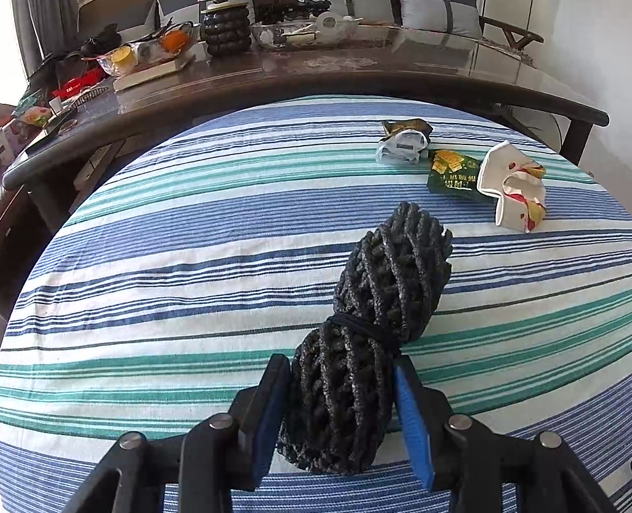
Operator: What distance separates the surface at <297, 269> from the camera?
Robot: 19.0 cm
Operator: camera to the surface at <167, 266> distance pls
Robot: 19.8 cm
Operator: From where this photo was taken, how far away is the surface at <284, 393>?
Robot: 10.2 cm
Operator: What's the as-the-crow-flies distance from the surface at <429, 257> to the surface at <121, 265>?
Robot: 20.9 cm
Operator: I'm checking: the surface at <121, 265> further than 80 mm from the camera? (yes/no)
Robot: yes
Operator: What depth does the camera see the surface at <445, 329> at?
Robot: 15.7 cm
